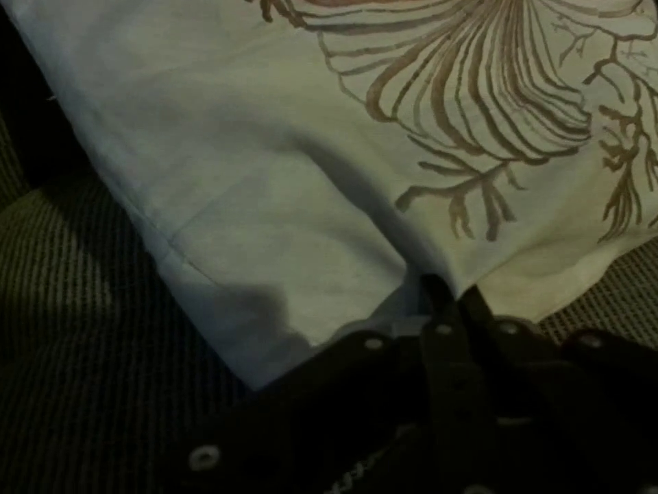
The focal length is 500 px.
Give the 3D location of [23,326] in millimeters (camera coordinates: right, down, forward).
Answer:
(-158, 41, 271)

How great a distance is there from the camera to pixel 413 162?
18.3cm

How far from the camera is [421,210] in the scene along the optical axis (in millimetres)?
175

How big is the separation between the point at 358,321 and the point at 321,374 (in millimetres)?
68

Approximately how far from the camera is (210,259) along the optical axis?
185mm

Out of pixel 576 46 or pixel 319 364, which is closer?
pixel 319 364

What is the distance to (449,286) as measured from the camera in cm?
15.6

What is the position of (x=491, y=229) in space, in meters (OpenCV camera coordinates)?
(0.057, -0.006, 0.174)

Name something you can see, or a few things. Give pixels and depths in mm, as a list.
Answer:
- white pillow [247,184]: 191 mm

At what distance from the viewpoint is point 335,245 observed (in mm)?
183

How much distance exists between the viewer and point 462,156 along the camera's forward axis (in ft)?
0.601

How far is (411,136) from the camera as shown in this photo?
187 mm

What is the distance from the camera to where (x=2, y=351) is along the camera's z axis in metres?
0.268

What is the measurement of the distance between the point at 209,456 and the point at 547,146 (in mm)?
160

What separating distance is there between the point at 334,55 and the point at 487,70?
0.195 feet

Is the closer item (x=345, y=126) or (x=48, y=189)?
(x=345, y=126)

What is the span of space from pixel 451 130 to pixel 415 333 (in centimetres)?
8.2
